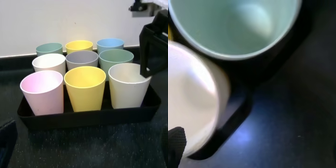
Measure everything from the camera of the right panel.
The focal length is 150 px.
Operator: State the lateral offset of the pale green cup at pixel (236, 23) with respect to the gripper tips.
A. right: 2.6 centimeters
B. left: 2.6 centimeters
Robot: B
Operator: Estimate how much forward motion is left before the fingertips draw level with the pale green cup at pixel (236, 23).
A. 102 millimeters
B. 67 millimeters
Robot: A
